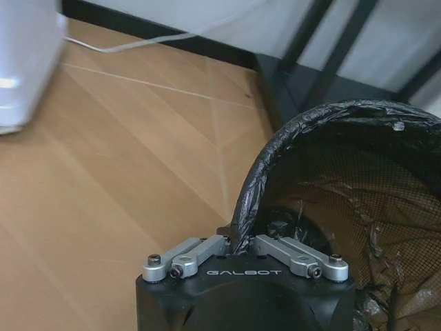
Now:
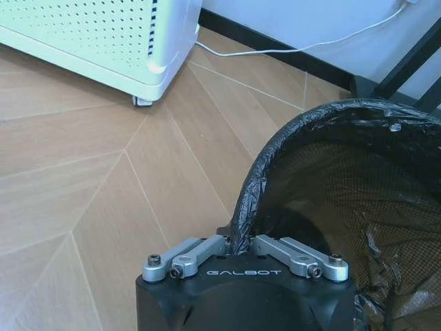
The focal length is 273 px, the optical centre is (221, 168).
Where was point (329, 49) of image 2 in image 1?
[225, 29]
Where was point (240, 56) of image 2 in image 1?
[130, 49]
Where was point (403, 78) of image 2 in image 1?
[301, 49]
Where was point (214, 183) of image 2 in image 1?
[129, 210]
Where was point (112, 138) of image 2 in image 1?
out of view
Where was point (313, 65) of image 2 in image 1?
[212, 48]
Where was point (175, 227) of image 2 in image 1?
[88, 286]
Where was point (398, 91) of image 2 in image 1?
[297, 63]
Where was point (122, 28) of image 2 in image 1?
out of view
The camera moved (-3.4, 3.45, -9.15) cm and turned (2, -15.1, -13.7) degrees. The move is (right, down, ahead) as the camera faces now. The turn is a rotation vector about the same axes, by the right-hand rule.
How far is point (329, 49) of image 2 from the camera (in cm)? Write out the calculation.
In image 1: (225, 29)
Lens distortion: small
Without the rotation = (225, 29) rotated by (-2, 15.1, 13.7) degrees = (331, 47)
Parallax in x = 331 - 329 = 2 px, too small to triangulate
Depth ≈ 91.8 cm
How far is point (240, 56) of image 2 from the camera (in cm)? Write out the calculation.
In image 1: (130, 49)
Lens distortion: small
Without the rotation = (130, 49) rotated by (-2, 15.1, 13.7) degrees = (233, 55)
Parallax in x = 233 - 240 = -7 px, too small to triangulate
Depth ≈ 92.7 cm
